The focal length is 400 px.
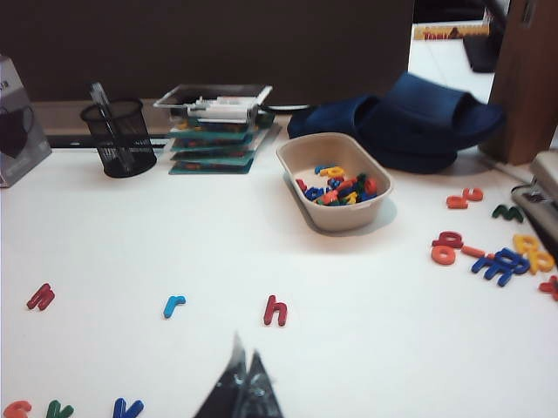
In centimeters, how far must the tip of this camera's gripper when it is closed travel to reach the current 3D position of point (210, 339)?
28.6

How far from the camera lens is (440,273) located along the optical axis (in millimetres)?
405

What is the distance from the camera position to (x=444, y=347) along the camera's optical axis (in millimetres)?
335

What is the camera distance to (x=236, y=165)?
0.606m

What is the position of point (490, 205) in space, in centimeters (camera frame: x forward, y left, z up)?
(48.9, -25.3, 0.2)

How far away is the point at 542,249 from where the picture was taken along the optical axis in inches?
16.47

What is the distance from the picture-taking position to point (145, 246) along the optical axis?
48.1 centimetres

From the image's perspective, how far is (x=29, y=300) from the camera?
424 mm

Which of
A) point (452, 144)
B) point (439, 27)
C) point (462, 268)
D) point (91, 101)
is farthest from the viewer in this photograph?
point (439, 27)

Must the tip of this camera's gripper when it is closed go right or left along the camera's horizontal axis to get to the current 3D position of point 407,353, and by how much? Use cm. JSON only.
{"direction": "right", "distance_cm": 11.2}

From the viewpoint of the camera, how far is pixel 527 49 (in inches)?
18.89

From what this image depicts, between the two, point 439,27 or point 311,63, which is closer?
point 311,63

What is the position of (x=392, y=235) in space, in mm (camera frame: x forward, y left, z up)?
(459, -126, -32)

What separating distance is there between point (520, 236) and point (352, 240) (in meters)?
0.179

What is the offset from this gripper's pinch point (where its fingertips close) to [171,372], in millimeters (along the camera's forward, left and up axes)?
(242, 87, -103)

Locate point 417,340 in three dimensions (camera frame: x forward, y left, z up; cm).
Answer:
(34.3, -11.4, -11.5)

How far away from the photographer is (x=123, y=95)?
2.593ft

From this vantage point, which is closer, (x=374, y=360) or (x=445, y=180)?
(x=374, y=360)

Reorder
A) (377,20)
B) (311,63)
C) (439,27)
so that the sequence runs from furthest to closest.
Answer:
(439,27) > (311,63) > (377,20)

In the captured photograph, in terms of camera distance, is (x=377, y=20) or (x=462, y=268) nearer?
(x=462, y=268)

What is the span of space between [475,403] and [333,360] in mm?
109

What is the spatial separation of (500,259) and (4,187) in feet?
2.322

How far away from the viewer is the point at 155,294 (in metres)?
0.414

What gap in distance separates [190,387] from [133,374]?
54 mm

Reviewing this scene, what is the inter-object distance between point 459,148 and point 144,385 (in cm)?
44.8

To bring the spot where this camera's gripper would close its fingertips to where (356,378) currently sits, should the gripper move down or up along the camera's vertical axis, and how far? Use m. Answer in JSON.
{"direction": "down", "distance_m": 0.100}

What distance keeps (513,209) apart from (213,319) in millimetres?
366
